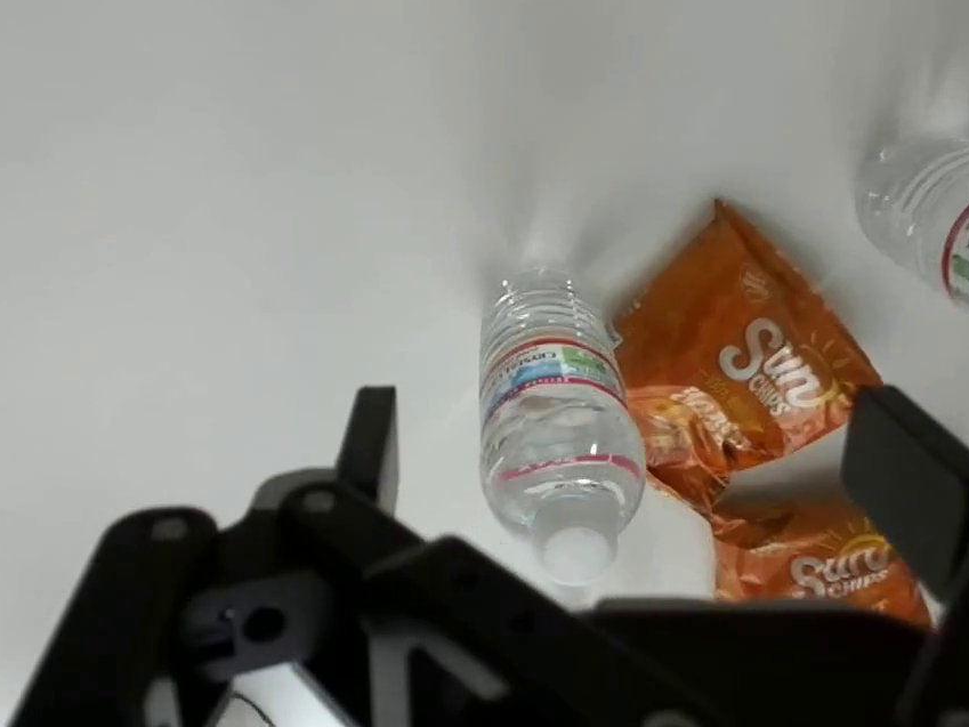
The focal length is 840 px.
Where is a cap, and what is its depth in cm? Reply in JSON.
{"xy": [578, 517], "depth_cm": 28.2}
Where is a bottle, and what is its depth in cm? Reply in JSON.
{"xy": [562, 462], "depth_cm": 29.2}
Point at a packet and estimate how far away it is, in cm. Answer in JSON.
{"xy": [800, 548], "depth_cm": 46.9}
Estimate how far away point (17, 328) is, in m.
0.462
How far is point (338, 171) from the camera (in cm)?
42.2
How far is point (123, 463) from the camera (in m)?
0.496
